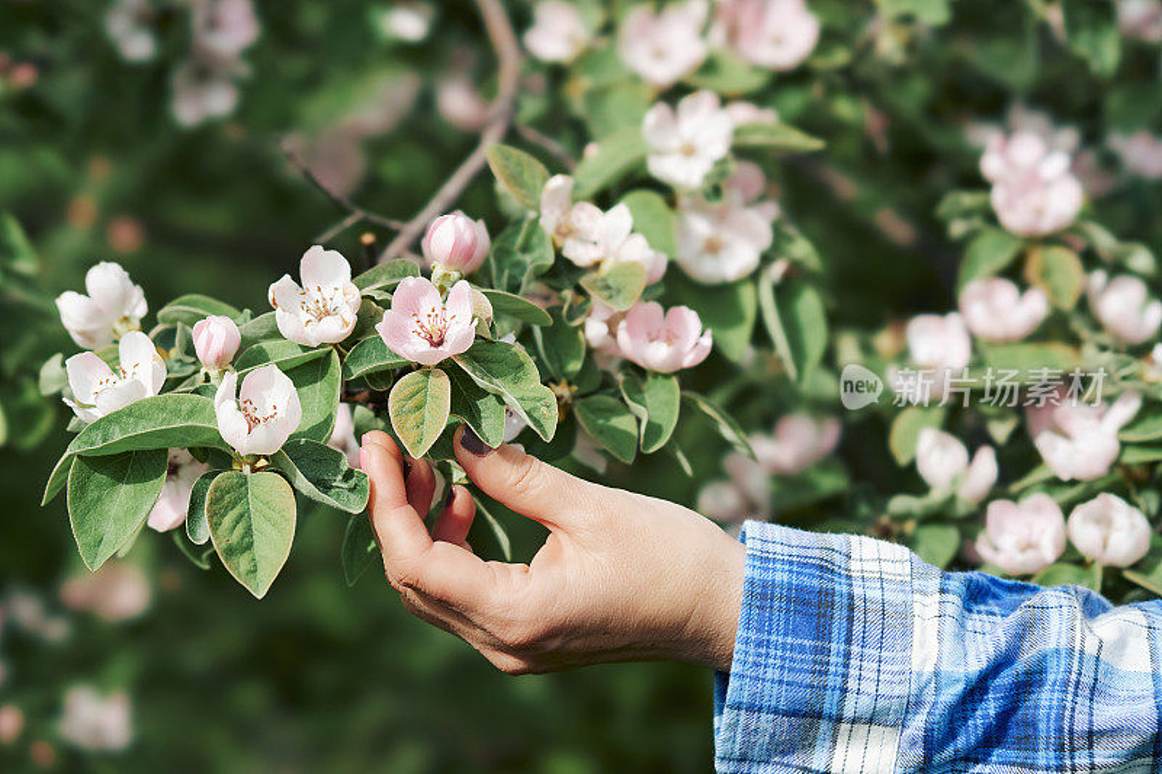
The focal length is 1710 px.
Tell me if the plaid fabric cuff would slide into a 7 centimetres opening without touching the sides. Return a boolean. false
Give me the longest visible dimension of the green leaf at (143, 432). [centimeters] 6.1 centimetres.
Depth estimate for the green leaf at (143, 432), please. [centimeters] Around 59.7 centimetres.
